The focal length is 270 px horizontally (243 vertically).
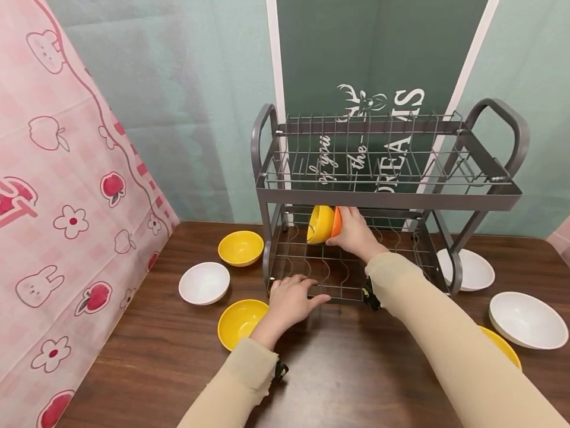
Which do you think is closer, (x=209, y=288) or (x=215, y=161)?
(x=209, y=288)

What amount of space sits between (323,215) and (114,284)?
47.3cm

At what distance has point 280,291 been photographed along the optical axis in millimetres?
508

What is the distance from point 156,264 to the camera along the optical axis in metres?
0.716

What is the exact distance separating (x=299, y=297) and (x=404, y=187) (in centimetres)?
39.2

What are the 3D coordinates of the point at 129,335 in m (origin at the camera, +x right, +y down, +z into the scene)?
(-0.331, 0.286, 0.572)

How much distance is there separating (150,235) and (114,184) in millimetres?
178

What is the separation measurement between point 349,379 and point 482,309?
1.045 ft

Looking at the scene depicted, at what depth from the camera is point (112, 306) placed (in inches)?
22.47

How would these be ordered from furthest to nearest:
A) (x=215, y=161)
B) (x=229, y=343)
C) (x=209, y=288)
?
1. (x=215, y=161)
2. (x=209, y=288)
3. (x=229, y=343)

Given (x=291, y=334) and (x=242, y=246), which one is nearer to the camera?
(x=291, y=334)

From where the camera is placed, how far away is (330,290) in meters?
0.631

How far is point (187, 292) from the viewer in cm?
57.9

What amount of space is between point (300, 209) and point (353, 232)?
265 mm

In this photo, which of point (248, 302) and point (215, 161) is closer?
point (248, 302)

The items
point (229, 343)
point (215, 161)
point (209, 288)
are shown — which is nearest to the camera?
point (229, 343)

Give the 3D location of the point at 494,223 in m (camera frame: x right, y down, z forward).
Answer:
(0.514, 0.026, 0.686)

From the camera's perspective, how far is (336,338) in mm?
550

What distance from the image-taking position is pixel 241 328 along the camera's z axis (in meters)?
0.534

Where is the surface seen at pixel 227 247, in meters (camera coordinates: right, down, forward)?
(-0.141, 0.093, 0.672)

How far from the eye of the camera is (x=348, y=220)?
0.541 metres

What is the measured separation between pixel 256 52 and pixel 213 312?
57.5 cm

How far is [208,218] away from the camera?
81.2 cm
